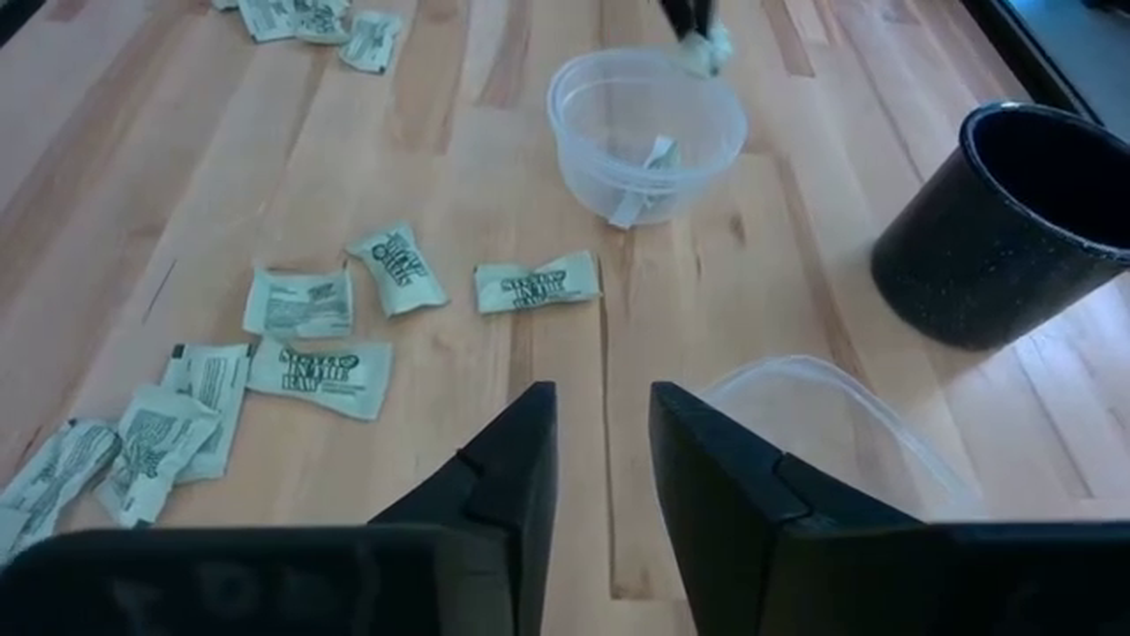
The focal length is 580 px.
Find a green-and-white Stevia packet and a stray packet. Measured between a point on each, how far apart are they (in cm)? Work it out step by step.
Green-and-white Stevia packet: at (516, 288), depth ≈ 28.6 cm
Stray packet: at (410, 288), depth ≈ 27.4 cm
Offset across the image ≈ 4.9 cm
Depth offset = 28.6 − 27.4 = 1.2 cm
Total distance = √(offset across the image² + depth offset²) = √(4.9² + 1.2²) = 5.0 cm
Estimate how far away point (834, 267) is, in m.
0.327
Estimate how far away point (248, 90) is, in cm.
34.9
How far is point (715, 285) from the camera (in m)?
0.308
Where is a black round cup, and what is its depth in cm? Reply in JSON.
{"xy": [1007, 239], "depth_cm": 24.9}
